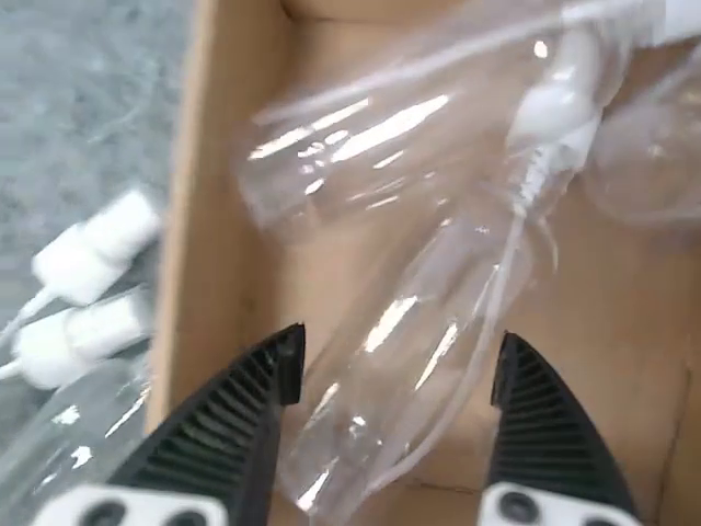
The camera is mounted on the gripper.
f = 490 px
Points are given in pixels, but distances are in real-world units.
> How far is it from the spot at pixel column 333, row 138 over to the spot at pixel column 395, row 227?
4.0cm
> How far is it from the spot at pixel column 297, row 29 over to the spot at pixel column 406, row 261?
9.9cm
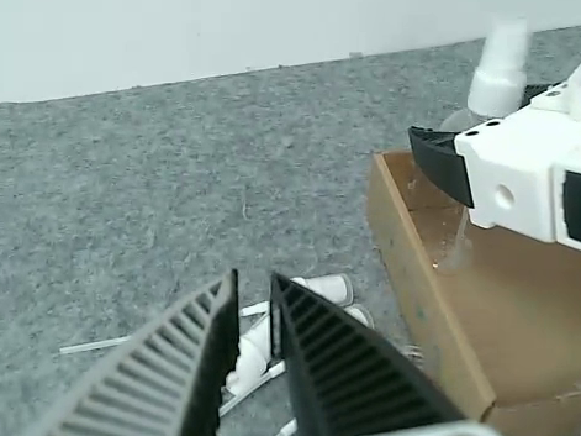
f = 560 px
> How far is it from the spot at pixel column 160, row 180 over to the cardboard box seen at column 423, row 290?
20.1cm
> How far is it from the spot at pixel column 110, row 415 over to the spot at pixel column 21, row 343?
24.9cm
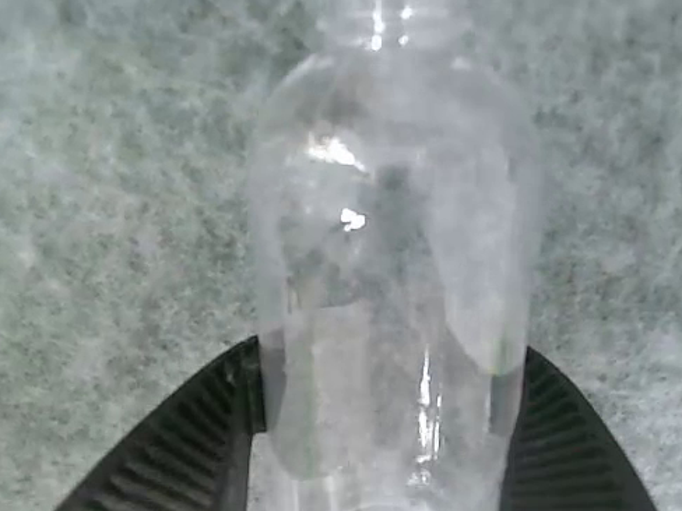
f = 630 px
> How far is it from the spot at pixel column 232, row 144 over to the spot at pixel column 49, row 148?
3.2cm
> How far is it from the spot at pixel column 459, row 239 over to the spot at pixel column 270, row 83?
4.2cm
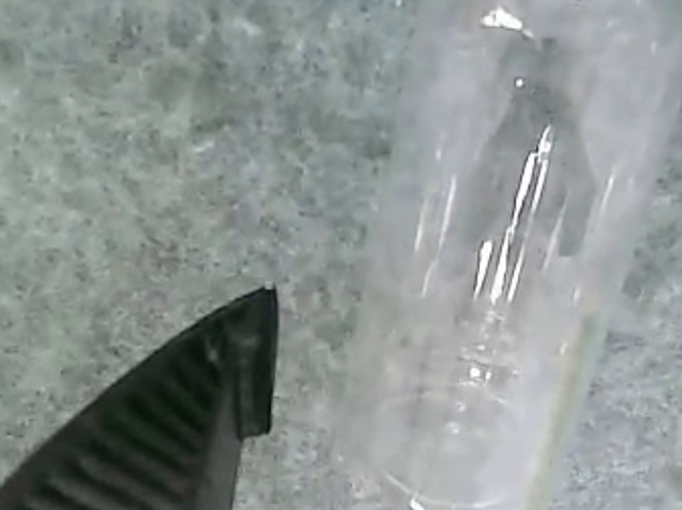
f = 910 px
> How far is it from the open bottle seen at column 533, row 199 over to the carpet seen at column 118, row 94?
8.0cm
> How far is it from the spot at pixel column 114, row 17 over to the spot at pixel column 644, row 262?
11.1cm
